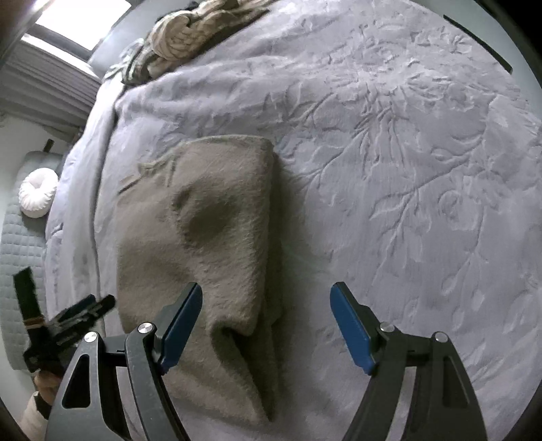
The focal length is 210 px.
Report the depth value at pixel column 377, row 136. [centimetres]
Close to 13.3 cm.

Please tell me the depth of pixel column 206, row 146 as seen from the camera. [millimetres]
Somewhere near 187 mm.

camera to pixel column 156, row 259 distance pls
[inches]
It's 7.3 in away.

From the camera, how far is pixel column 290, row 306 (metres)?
About 0.154 m from the camera.

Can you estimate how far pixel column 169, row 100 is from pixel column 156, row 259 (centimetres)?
That's roughly 25.8 cm.

